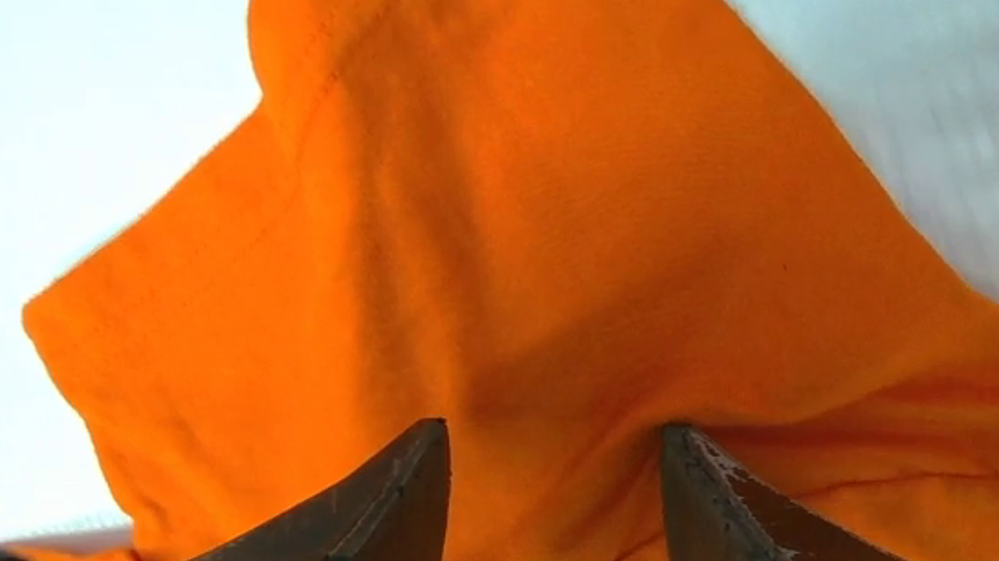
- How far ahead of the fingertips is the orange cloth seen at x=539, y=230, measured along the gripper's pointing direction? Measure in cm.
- 2.9 centimetres.
